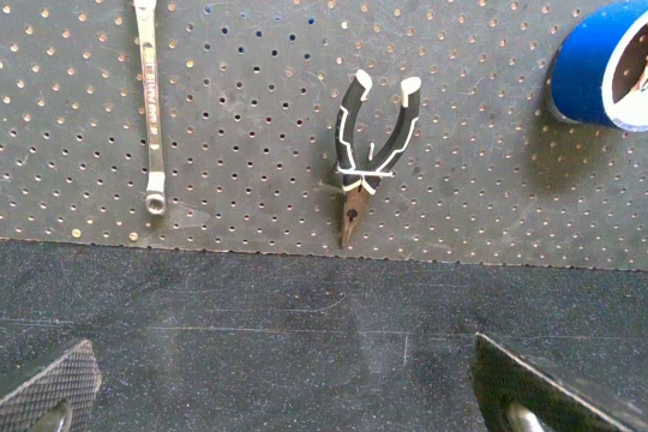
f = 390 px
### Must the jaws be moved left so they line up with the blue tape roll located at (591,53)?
no

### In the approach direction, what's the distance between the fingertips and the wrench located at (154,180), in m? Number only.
0.234

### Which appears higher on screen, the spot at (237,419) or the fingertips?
the fingertips

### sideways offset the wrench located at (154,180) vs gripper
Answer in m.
0.119 left

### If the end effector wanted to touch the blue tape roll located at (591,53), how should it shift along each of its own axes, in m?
0.218 right, 0.055 up and 0.255 forward

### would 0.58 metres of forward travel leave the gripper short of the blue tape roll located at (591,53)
no

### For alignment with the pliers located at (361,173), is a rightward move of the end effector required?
yes

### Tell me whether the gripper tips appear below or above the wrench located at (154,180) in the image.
below

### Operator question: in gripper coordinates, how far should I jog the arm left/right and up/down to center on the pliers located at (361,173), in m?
0.055 right and 0.033 down

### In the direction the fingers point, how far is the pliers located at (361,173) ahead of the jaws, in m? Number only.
0.227

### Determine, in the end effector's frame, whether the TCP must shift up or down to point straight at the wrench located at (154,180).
down

